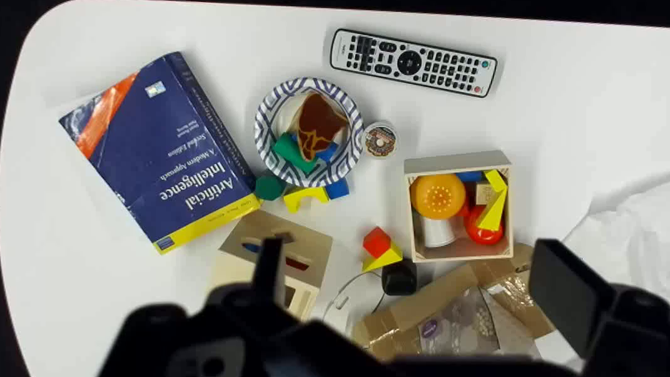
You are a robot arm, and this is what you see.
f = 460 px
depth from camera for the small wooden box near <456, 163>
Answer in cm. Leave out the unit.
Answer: 61.0
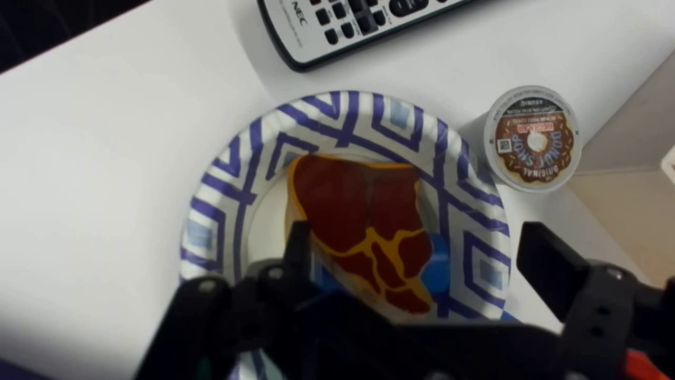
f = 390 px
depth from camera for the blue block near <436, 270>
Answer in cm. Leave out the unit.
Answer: 19.1
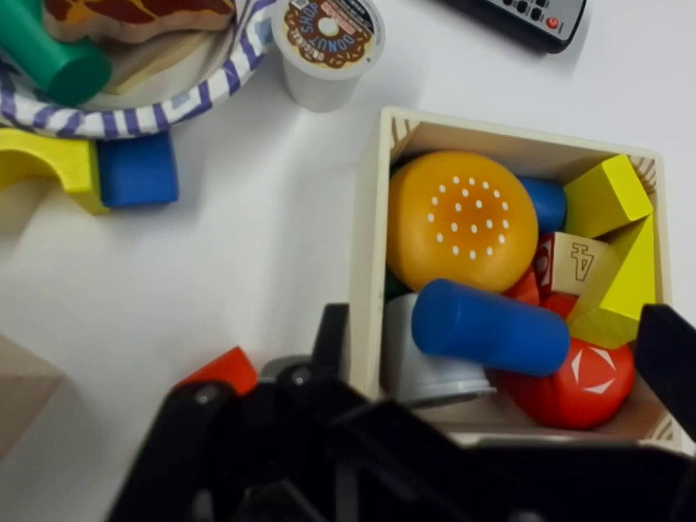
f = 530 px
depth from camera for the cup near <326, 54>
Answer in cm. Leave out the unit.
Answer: 23.7
